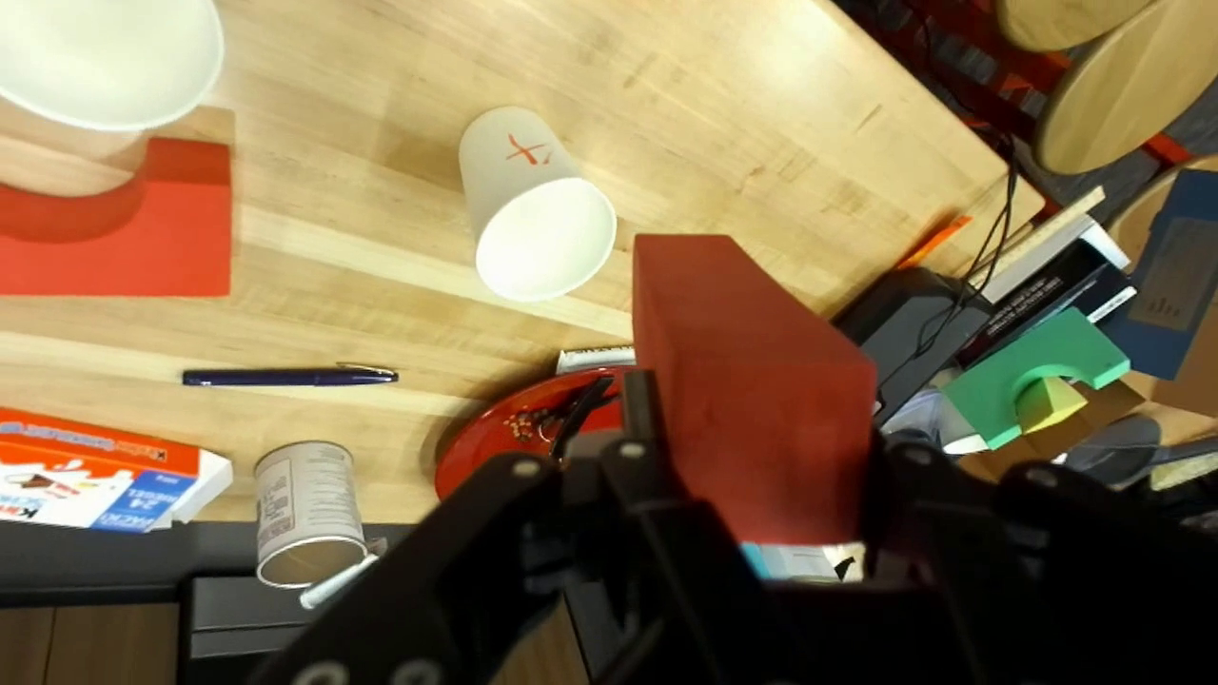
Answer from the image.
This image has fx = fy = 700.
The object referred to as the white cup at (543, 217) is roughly 4.2 in long.
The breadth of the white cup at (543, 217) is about 2.6 in.
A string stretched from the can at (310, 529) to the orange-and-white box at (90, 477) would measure 5.6 in.
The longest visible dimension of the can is 4.3 in.
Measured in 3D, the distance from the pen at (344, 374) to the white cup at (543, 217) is 9.4 in.
